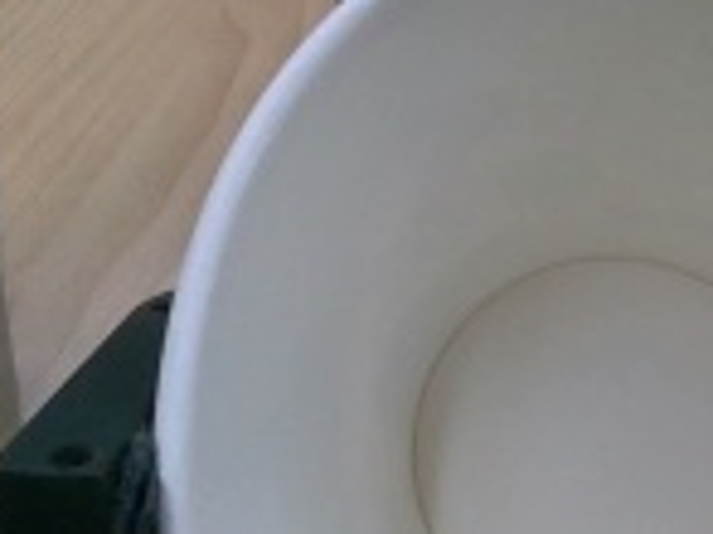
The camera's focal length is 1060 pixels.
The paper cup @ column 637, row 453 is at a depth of 0.123 m.
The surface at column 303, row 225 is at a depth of 0.083 m.
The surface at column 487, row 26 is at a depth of 0.084 m.
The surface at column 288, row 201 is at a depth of 0.080 m.
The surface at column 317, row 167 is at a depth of 0.082 m.
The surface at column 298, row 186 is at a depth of 0.081 m.
